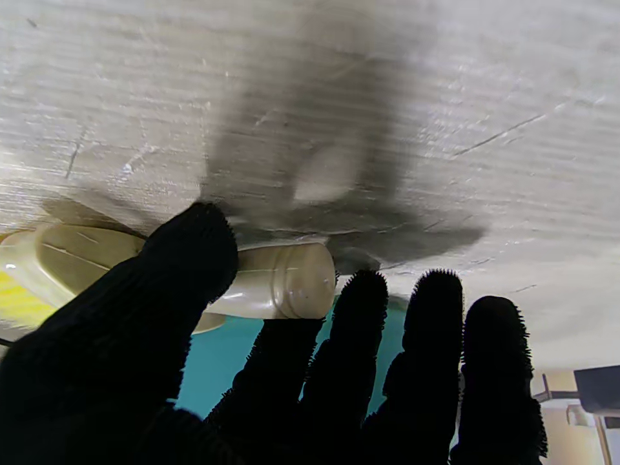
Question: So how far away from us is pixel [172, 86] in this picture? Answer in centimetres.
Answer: Along the camera's viewing axis, pixel [172, 86] is 6.6 centimetres out.

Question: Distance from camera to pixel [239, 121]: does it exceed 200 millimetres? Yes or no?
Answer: No.

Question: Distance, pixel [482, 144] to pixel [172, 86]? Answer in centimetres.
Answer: In the real scene, pixel [482, 144] and pixel [172, 86] are separated by 6.6 centimetres, point to point.

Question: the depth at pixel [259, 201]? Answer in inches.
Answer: The distance from the camera to pixel [259, 201] is 4.1 inches.

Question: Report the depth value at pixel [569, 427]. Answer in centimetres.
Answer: In camera coordinates, pixel [569, 427] has a depth of 55.9 centimetres.

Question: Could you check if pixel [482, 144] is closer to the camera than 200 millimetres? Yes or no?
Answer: Yes.

